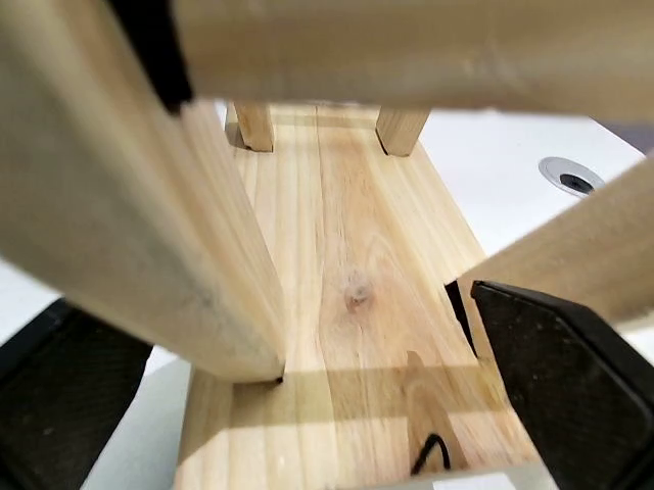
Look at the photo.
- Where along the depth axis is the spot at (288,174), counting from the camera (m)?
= 0.210
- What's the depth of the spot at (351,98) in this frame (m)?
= 0.041
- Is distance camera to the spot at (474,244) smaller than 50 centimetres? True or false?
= True
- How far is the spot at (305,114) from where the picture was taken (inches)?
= 10.6
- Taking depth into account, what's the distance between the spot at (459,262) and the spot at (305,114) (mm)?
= 182
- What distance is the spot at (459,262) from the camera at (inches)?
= 7.3
